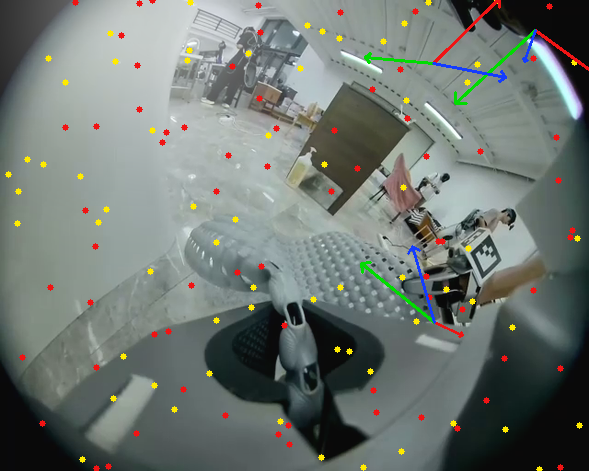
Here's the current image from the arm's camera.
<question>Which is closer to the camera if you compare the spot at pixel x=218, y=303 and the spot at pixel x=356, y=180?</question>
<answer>the spot at pixel x=218, y=303</answer>
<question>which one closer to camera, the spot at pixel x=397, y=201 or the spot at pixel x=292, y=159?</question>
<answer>the spot at pixel x=292, y=159</answer>
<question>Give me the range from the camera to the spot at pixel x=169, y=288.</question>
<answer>12.0 inches</answer>
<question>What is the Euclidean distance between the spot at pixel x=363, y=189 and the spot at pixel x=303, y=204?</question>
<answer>77.4 inches</answer>
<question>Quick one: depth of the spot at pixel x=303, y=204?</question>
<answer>35.7 inches</answer>
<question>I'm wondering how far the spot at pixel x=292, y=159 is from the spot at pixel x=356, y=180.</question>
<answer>33.2 inches</answer>
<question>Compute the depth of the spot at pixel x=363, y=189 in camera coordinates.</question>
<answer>90.4 inches</answer>
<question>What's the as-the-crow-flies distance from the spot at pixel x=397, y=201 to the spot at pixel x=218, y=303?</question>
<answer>95.2 inches</answer>
